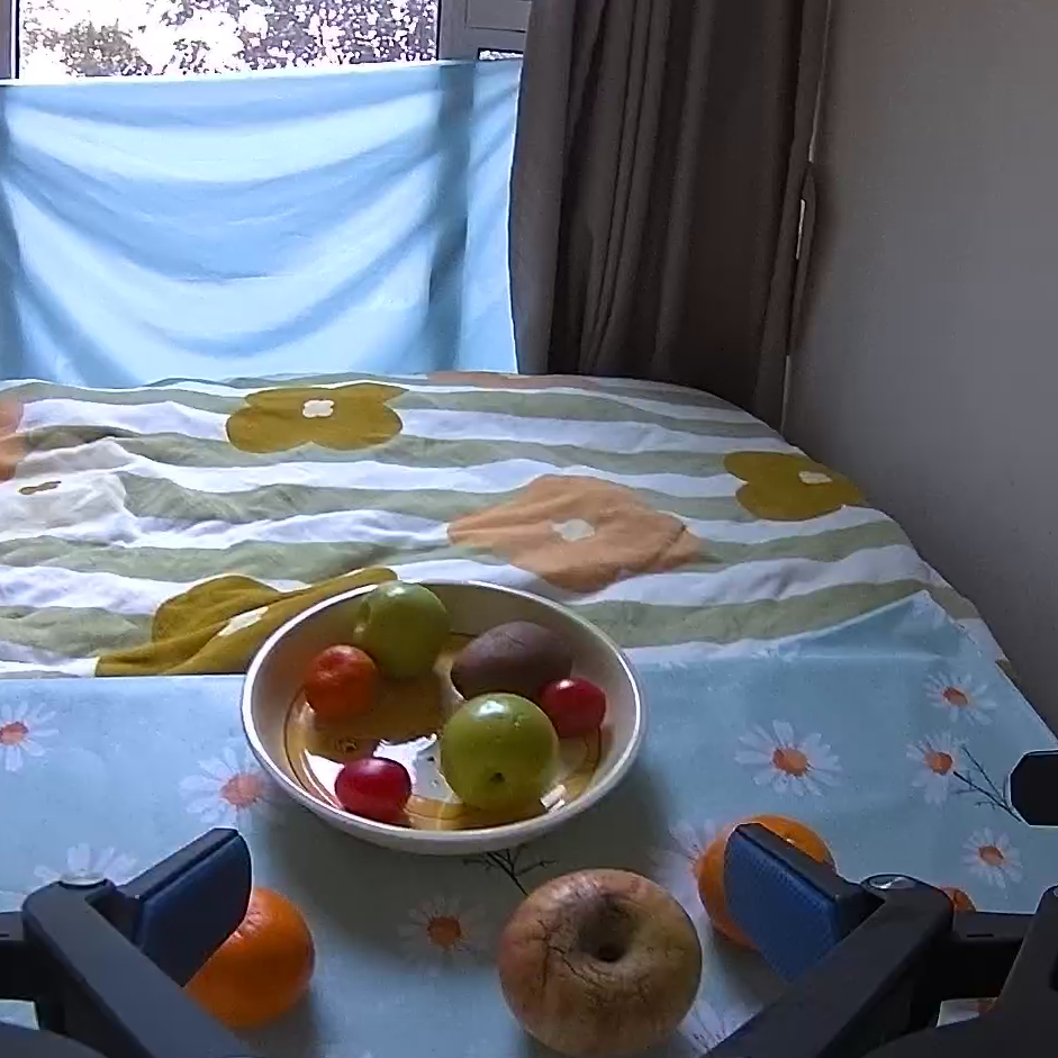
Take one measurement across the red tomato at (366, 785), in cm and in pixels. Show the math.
Actual size ≈ 3.3 cm
Edge pixels: (337, 778), (409, 796)
Size in the image = √((409 - 337)² + (796 - 778)²) = 74 px
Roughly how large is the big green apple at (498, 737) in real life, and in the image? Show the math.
Actual size ≈ 5.2 cm
Edge pixels: (498, 693), (498, 811)
Size in the image = 811 - 693 = 118 px
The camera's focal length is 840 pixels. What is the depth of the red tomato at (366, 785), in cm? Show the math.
Depth = focal length × actual size / size in the image = 840 × 3.3 / 74 = 37.5 cm
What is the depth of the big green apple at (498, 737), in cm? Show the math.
Depth = focal length × actual size / size in the image = 840 × 5.2 / 118 = 37.0 cm
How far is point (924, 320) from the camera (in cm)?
109.5
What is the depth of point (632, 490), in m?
1.073
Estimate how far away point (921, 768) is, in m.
0.429
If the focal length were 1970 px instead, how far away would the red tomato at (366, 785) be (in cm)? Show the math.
Depth = focal length × actual size / size in the image = 1970 × 3.3 / 74 = 87.9 cm
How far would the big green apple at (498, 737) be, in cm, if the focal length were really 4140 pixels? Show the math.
Depth = focal length × actual size / size in the image = 4140 × 5.2 / 118 = 182.4 cm
